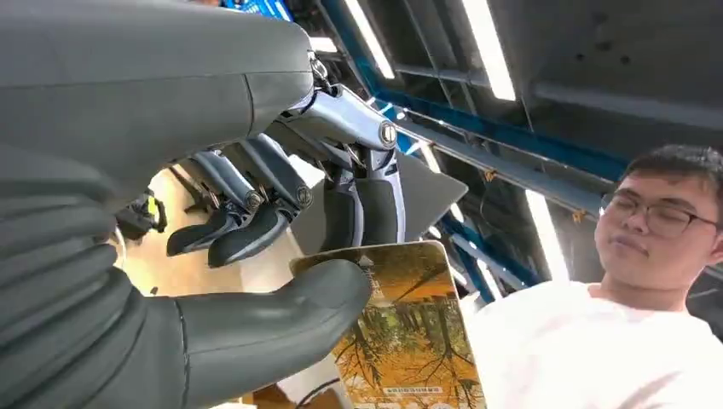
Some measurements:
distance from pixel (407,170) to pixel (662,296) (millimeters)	421
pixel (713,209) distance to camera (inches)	19.2
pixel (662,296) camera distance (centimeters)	54.2
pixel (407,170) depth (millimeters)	604
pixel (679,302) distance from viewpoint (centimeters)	53.9
